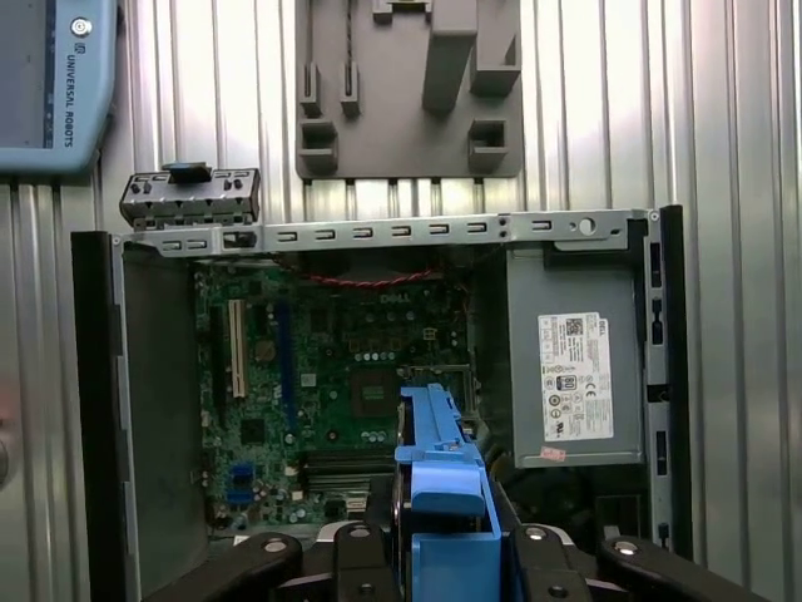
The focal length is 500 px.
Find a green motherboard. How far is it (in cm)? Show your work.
Location: (307, 363)
Edges: (200, 397), (472, 387)
Size in the image = √((472 - 200)² + (397 - 387)²) = 272 px
Actual size ≈ 24.3 cm
Depth = focal length · actual size / size in the image = 500 · 24.3 / 272 = 44.7 cm
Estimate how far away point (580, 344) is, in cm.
30.2
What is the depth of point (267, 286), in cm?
44.3
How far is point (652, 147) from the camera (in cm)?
45.3
